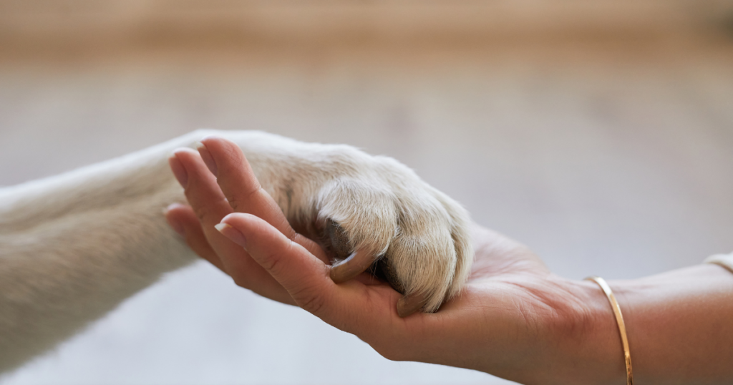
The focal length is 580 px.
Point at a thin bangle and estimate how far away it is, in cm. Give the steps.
Location: (618, 323)
Endpoints: (602, 278), (633, 384)
Size in the image = √((633 − 602)² + (384 − 278)²) = 110 px
True size ≈ 4.2 cm
Distance = focal length × true size / size in the image = 580 × 4.2 / 110 = 22.1 cm
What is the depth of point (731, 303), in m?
0.218
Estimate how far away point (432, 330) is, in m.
0.182
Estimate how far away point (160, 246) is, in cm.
22.4
